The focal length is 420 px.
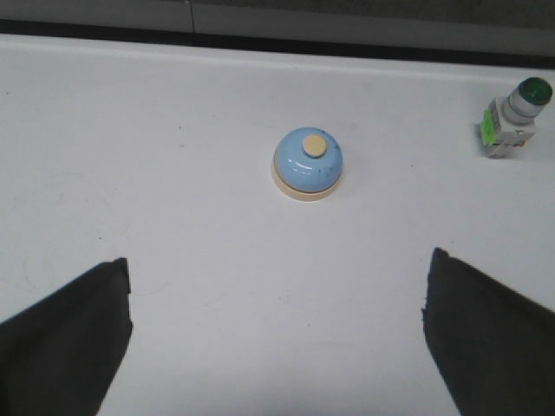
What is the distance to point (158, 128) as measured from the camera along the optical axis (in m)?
0.389

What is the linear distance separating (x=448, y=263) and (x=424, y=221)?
11.20 inches

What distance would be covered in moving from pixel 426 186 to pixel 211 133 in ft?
0.663

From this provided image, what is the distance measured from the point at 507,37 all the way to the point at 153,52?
1.153ft

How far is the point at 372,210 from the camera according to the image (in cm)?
37.2

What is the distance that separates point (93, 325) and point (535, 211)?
39.7 cm

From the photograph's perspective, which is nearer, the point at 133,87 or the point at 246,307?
the point at 246,307

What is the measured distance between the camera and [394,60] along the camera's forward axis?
1.484 ft

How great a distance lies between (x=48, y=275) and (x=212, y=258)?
0.122 m

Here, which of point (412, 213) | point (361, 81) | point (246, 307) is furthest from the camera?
point (361, 81)

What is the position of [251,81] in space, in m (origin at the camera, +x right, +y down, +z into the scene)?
(-0.026, -0.107, 0.423)

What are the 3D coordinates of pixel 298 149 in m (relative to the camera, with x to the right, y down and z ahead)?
(0.017, -0.032, 0.350)

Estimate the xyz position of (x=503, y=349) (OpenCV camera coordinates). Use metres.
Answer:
(0.041, 0.030, 0.079)

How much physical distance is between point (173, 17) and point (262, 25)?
85 millimetres

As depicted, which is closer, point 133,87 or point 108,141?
point 108,141

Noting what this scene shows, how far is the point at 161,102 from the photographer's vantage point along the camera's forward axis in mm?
402

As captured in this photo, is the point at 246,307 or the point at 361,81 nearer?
the point at 246,307

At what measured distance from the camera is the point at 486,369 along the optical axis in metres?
0.082

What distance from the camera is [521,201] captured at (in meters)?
0.386

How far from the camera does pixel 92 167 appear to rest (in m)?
0.367

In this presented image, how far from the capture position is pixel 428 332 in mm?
103

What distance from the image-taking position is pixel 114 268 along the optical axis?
0.326ft

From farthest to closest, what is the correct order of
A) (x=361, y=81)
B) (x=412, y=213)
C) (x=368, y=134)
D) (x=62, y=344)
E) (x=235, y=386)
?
(x=361, y=81) → (x=368, y=134) → (x=412, y=213) → (x=235, y=386) → (x=62, y=344)
